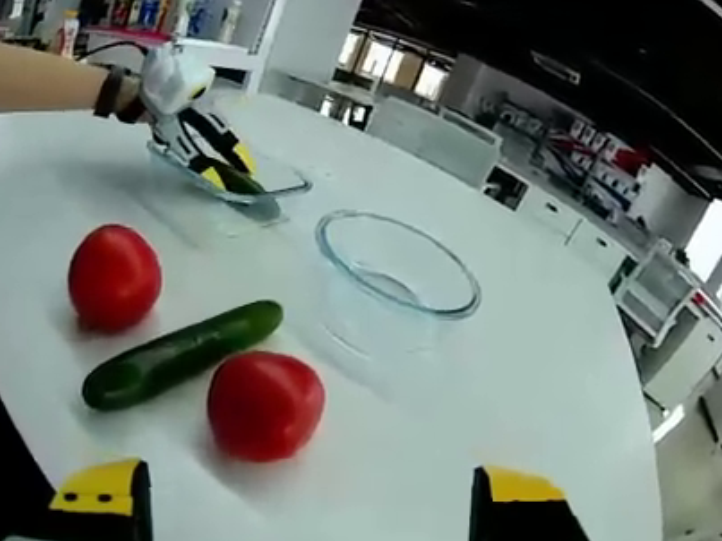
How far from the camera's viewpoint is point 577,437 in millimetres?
327

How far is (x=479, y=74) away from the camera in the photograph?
19.738ft

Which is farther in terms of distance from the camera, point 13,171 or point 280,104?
point 280,104

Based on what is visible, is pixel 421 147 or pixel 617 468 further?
pixel 421 147

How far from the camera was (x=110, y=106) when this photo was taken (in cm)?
35.5

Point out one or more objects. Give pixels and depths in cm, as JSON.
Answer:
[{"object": "table", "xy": [436, 466], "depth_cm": 24.5}]

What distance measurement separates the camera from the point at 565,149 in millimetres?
5964

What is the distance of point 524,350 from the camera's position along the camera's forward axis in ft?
1.414

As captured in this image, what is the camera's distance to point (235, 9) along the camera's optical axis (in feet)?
3.407

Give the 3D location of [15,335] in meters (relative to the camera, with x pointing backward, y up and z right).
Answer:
(-0.179, -0.044, -0.241)

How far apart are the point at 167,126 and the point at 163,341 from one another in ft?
0.947

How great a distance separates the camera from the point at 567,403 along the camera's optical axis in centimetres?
37.1

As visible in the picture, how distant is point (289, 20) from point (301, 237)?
111.48 inches

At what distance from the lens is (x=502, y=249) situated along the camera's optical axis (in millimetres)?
717

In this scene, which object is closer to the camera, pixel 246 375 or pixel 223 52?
pixel 246 375

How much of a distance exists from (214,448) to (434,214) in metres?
0.623

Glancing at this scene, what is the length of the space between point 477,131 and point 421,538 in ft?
7.223

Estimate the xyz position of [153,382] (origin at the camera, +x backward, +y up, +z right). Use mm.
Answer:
(-189, -65, -120)
